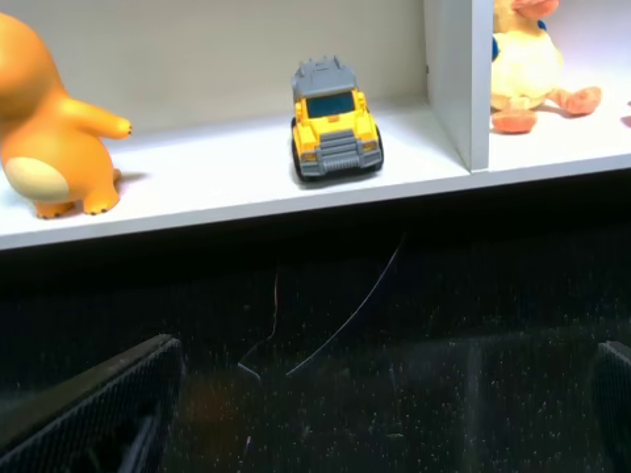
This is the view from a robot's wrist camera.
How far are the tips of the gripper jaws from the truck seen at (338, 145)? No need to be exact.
Around 21cm.

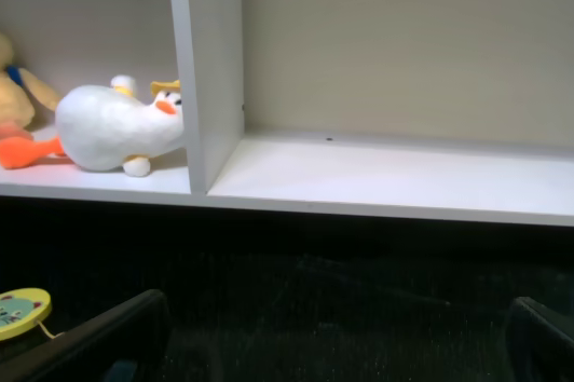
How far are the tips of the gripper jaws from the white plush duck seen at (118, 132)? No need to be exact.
Around 30cm.

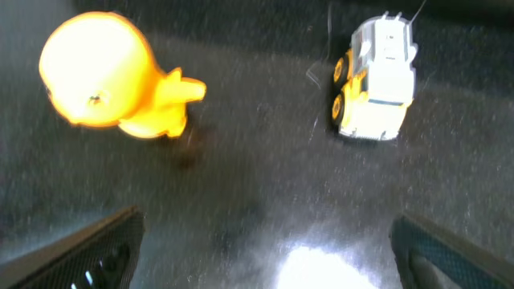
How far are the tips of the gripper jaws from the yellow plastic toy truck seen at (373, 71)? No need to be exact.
Around 19cm.

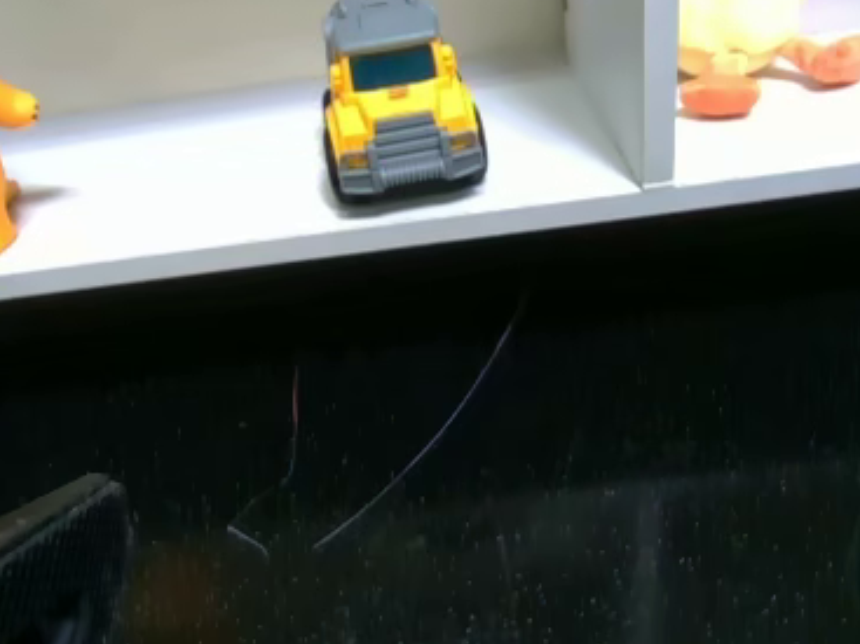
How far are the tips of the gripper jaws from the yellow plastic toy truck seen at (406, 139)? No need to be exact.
Around 21cm.

